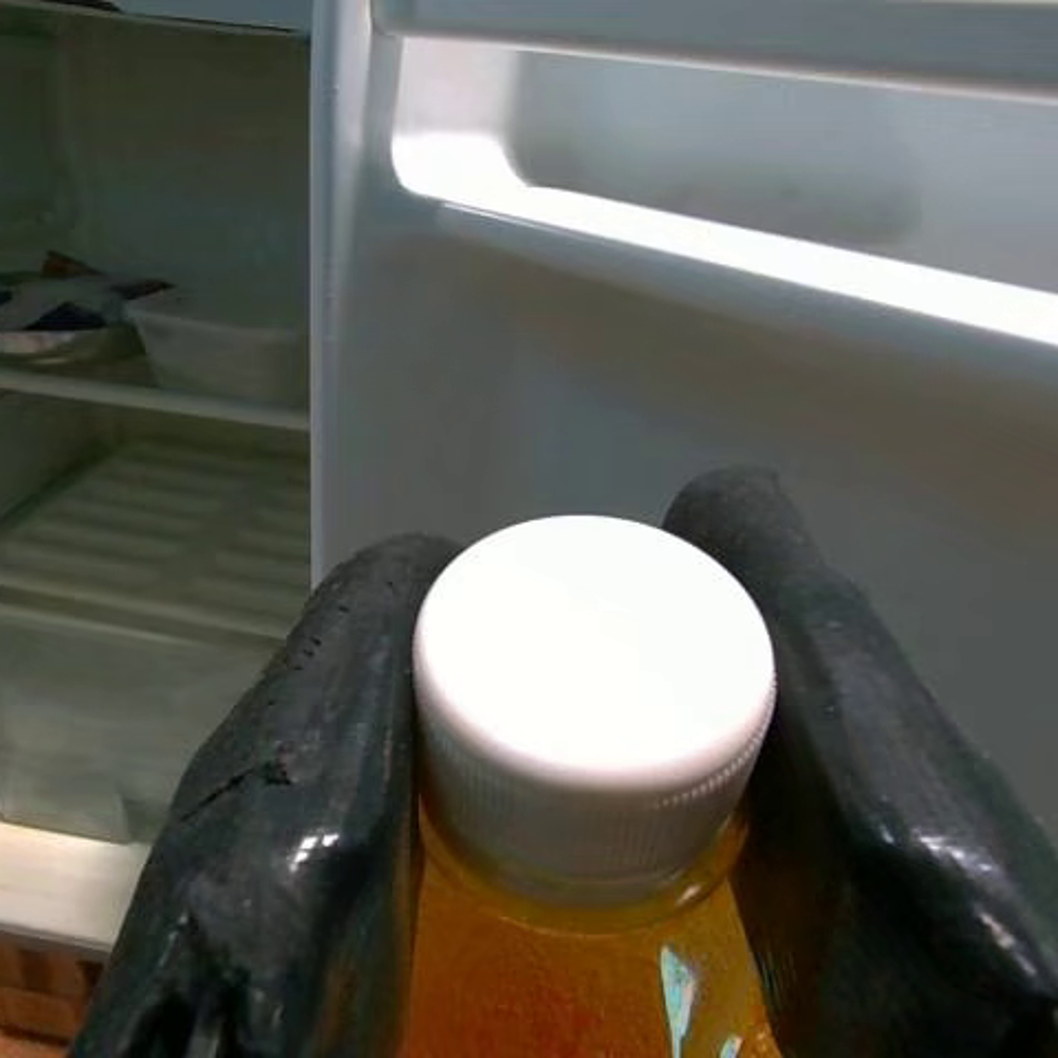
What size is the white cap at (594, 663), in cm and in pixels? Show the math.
True size: about 3.2 cm
Opposite edges: (594, 516), (594, 902)
Apparent size = 902 - 516 = 386 px
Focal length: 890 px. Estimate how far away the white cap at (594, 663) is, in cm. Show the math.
Depth = focal length * true size / apparent size = 890 * 3.2 / 386 = 7.4 cm
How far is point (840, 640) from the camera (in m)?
0.069
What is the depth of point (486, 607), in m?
0.073
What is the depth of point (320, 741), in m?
0.062
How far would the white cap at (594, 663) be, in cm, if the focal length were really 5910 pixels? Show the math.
Depth = focal length * true size / apparent size = 5910 * 3.2 / 386 = 49.0 cm
